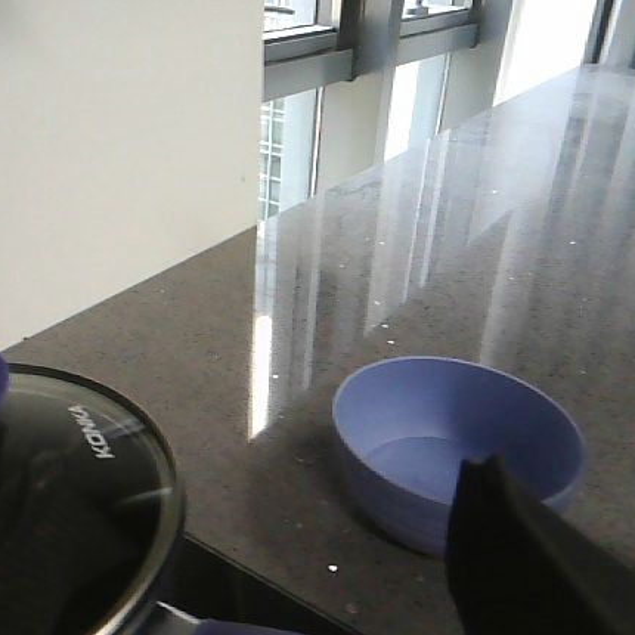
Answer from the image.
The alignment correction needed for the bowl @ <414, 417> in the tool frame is 4.1 inches right and 7.1 inches down.
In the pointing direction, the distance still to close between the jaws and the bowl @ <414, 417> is 13.5 inches.
